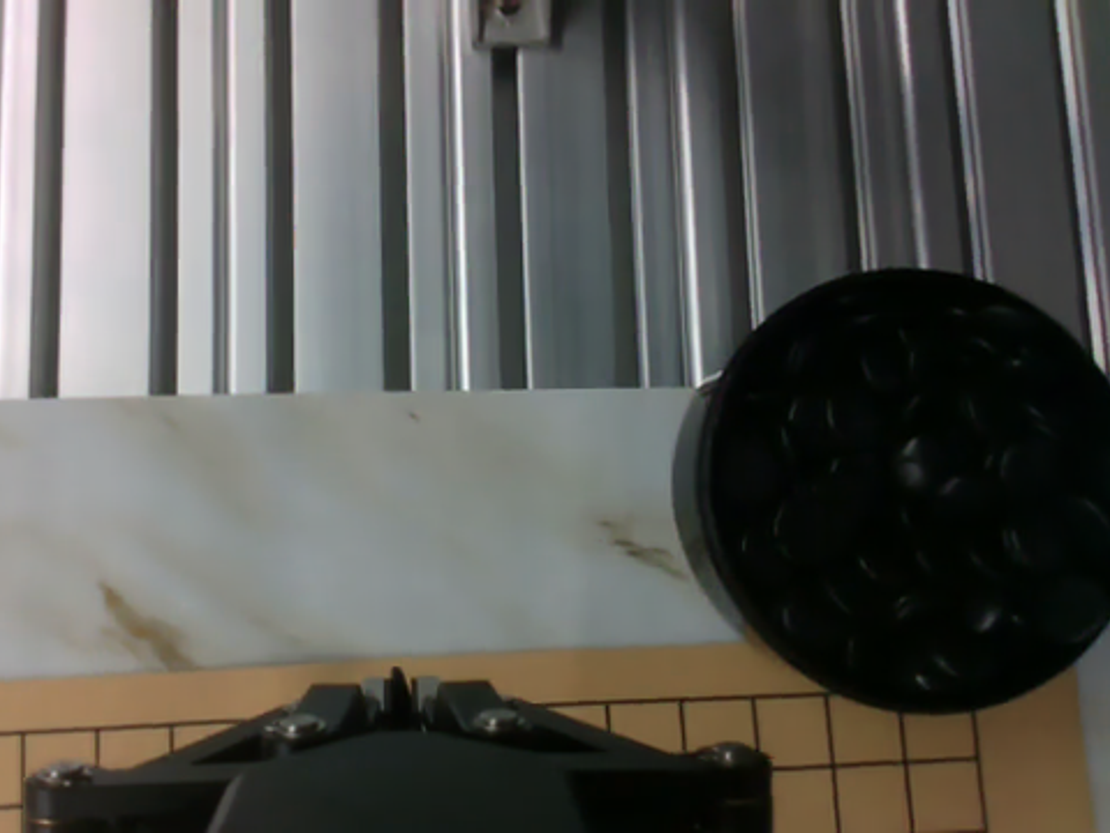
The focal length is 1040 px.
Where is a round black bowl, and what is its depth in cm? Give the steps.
Pixel: (907, 475)
Opposite edges: (745, 341), (1093, 639)
Size in the image = sqrt((1093 - 745)^2 + (639 - 341)^2) = 458 px
True size ≈ 12.9 cm
Depth = focal length * true size / size in the image = 1040 * 12.9 / 458 = 29.3 cm
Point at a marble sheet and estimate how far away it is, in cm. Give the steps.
Pixel: (95, 535)
Opposite edges: (192, 397), (203, 666)
Size in the image = sqrt((203 - 192)^2 + (666 - 397)^2) = 269 px
True size ≈ 8.8 cm
Depth = focal length * true size / size in the image = 1040 * 8.8 / 269 = 34.0 cm
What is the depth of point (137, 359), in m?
0.354
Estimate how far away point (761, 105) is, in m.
0.369
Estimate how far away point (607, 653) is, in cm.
34.1
